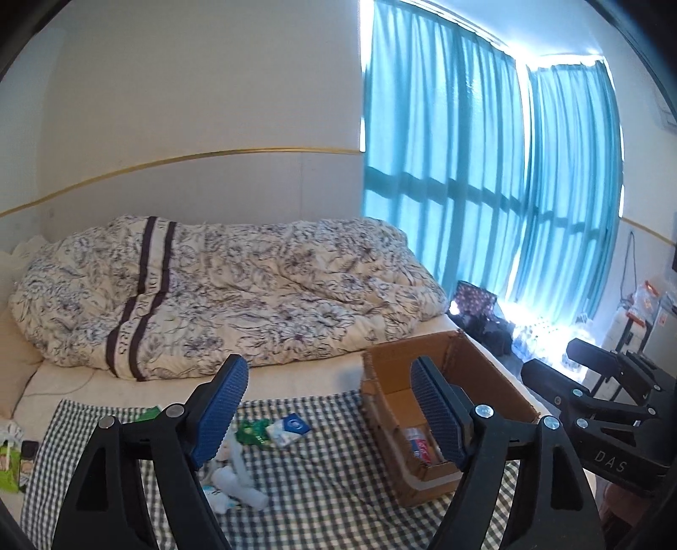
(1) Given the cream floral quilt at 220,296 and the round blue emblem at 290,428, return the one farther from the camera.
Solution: the cream floral quilt
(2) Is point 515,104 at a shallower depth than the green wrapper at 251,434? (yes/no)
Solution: no
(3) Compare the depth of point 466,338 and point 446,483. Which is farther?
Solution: point 466,338
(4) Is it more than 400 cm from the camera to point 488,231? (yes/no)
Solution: no
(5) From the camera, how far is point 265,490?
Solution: 34.1 cm
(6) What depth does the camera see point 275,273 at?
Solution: 88.8 cm
